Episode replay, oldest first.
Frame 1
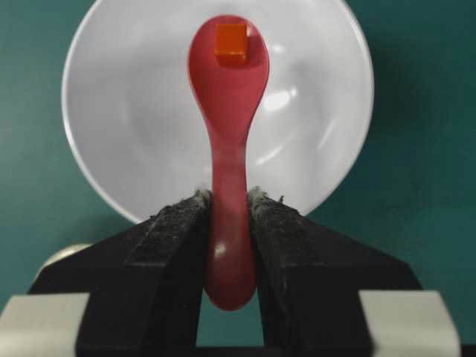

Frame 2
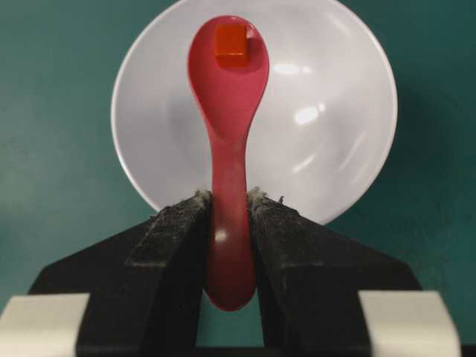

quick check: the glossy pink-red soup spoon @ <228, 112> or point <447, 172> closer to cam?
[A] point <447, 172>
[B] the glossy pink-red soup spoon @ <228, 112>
B
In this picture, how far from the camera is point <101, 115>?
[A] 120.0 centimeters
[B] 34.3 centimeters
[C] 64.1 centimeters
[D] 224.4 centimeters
B
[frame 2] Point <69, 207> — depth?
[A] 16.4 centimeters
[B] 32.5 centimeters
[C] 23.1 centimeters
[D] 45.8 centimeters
B
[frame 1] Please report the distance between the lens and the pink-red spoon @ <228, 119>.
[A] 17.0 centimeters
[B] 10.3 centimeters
A
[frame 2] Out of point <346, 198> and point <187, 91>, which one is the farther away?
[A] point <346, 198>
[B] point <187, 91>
B
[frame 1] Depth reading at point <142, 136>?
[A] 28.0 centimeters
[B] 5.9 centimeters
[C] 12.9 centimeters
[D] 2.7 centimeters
A
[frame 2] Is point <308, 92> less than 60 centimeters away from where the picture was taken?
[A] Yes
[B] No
A
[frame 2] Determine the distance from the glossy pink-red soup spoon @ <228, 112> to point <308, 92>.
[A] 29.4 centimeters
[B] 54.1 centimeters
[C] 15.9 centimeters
C
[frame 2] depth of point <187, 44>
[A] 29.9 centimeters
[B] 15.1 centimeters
A
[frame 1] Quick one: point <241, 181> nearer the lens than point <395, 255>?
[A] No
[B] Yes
B
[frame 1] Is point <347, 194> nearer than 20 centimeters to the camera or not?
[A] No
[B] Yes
A
